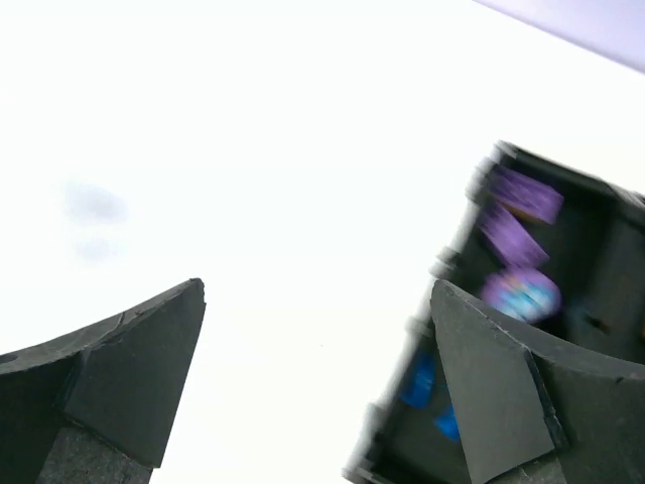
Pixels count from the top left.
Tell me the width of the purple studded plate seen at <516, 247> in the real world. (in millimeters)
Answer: 36 millimetres
